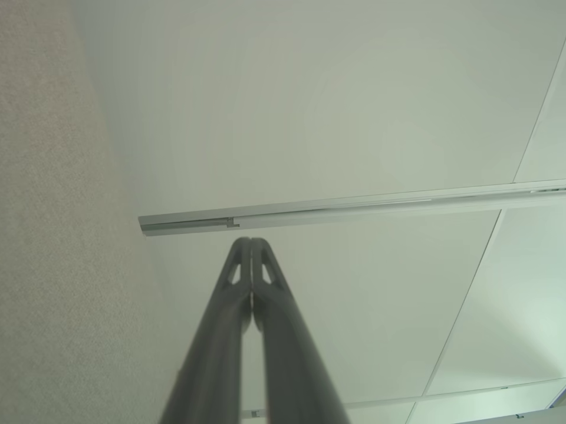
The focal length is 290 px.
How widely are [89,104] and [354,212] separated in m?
0.580

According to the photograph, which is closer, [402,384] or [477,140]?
[477,140]

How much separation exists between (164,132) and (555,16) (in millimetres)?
783

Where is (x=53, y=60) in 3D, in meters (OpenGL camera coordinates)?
(-0.213, 0.141, -0.241)

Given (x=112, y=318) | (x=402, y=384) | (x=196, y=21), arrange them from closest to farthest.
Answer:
(x=112, y=318), (x=196, y=21), (x=402, y=384)

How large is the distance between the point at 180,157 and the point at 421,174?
1.774 ft

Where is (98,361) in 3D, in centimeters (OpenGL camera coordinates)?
(-17.5, -14.3, -25.9)

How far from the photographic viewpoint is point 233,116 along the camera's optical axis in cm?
58.2

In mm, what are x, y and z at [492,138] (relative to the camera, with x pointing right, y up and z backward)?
(449, 158, -660)

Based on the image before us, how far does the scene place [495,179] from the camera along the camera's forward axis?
0.716m

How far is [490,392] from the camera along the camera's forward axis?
1236 millimetres

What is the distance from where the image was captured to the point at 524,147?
67.8 cm

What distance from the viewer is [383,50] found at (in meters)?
0.540

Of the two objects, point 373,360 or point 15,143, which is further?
point 373,360

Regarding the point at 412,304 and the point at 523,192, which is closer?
the point at 523,192

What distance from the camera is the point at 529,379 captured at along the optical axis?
120.9 centimetres

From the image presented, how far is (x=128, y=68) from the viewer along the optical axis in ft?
1.676

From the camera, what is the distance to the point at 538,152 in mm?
688

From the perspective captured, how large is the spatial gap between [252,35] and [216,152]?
237mm

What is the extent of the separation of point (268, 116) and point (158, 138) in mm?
235

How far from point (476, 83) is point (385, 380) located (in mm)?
1024

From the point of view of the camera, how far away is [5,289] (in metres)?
0.167

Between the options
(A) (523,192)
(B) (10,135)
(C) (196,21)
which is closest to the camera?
(B) (10,135)
